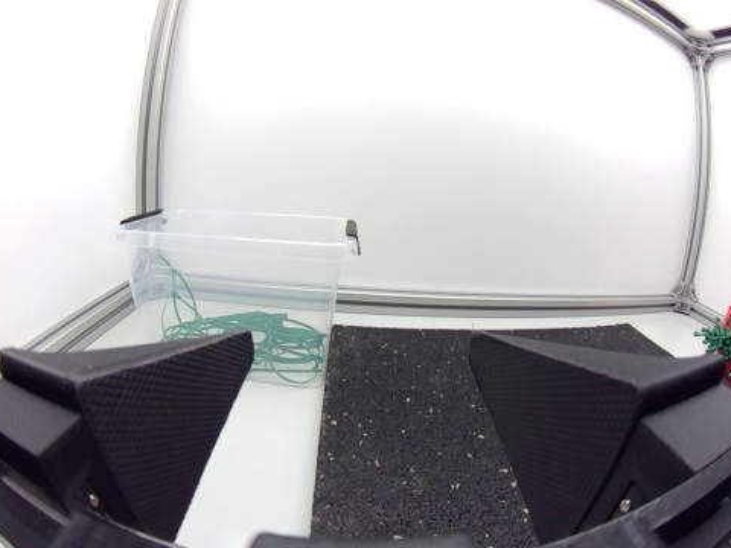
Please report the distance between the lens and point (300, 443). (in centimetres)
29.7 centimetres

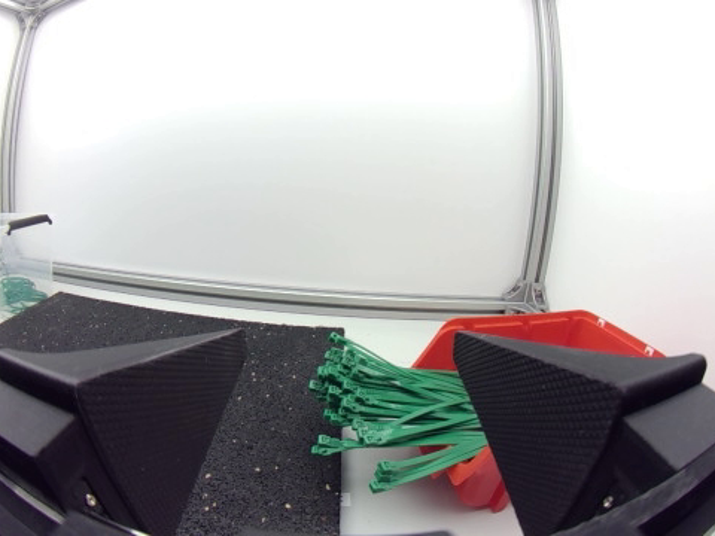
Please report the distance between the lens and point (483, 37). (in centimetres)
51.9 centimetres

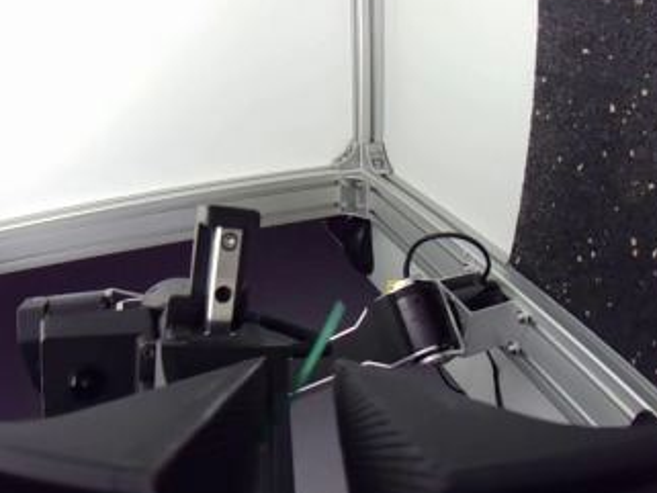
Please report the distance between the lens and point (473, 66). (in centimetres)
48.7 centimetres

